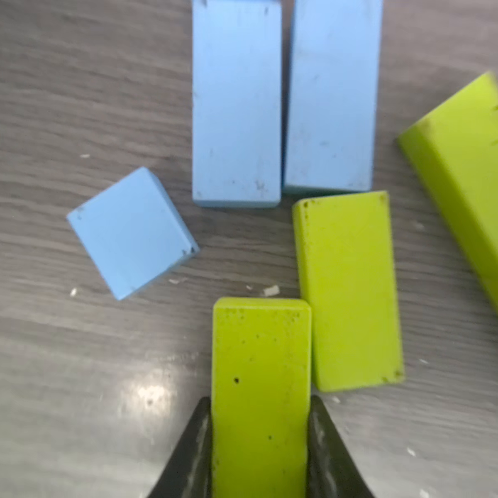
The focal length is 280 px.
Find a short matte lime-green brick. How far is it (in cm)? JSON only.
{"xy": [261, 329], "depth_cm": 7.9}
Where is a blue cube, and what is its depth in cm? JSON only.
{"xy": [128, 225], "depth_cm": 8.8}
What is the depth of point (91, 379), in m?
0.10
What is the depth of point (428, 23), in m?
0.10
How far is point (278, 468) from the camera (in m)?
0.08
